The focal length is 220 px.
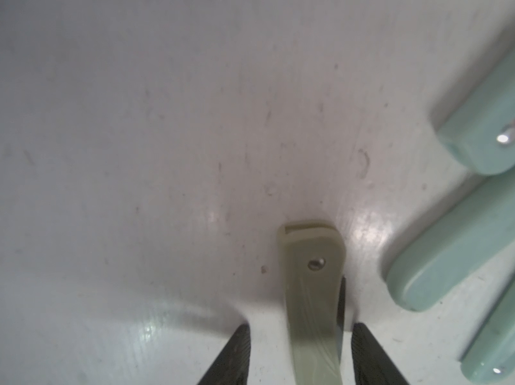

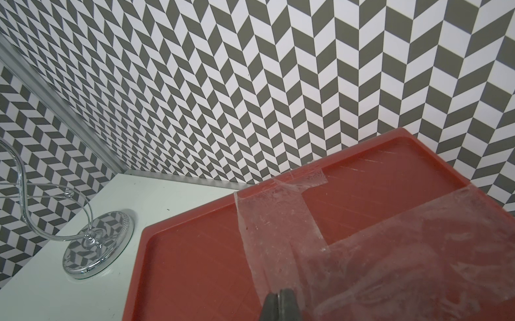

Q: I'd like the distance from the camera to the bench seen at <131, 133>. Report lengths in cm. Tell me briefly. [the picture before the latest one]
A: Maybe 6.3 cm.
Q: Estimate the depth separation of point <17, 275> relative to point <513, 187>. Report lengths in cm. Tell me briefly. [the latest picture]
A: Estimated 19.2 cm.
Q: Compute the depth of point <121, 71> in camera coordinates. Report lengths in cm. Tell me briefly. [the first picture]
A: Close to 5.7 cm.
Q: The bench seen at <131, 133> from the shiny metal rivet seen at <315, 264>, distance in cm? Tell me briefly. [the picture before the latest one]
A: Roughly 6.3 cm.
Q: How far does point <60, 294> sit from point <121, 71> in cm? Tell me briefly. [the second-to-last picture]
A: 8.0 cm
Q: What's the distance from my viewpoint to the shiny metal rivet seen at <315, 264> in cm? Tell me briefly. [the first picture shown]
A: Its depth is about 6.6 cm.
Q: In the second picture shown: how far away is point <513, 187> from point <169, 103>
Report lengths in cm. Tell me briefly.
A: Straight line: 54.5 cm.
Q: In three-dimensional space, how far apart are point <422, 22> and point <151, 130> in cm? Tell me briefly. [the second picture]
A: Somewhere around 52.4 cm.
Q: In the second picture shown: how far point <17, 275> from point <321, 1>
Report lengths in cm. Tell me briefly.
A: They're about 77.2 cm apart.
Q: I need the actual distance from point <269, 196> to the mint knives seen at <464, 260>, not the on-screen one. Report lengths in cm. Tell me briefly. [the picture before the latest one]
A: Approximately 6.7 cm.
